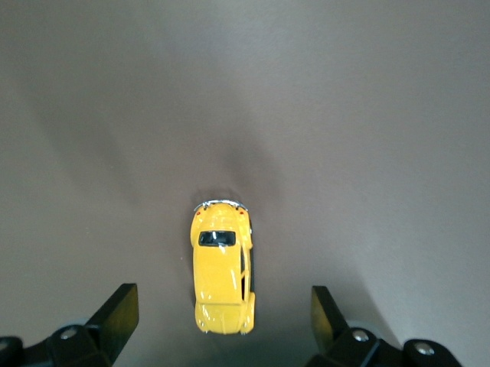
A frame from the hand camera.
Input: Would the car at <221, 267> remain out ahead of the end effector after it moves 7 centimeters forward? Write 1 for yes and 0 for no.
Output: 0
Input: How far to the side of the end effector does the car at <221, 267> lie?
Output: left by 0.7 centimeters
